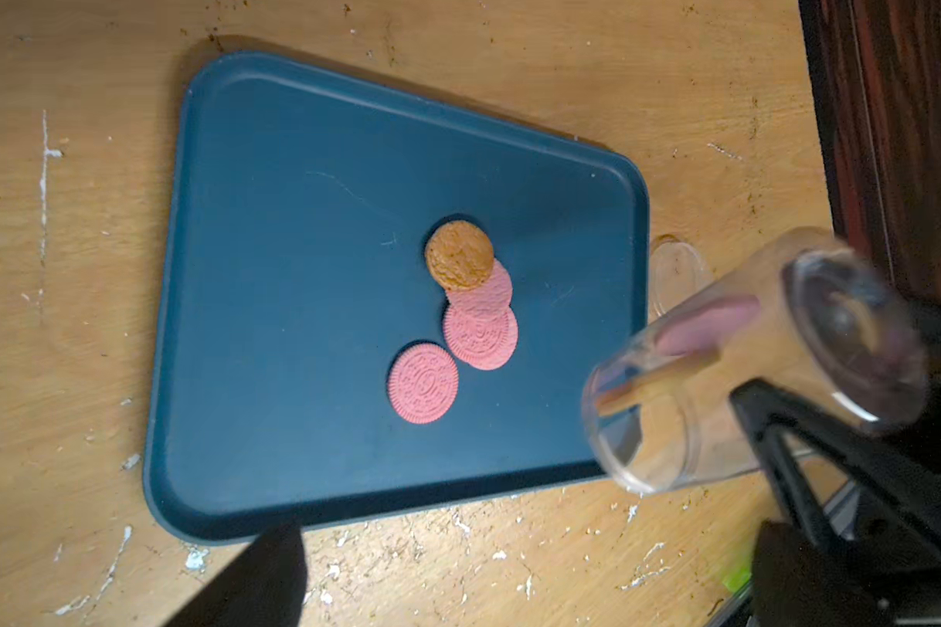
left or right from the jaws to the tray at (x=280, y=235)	left
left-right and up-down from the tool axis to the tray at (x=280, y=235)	left 12.3 cm, down 2.4 cm
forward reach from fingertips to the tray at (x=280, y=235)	18.1 cm
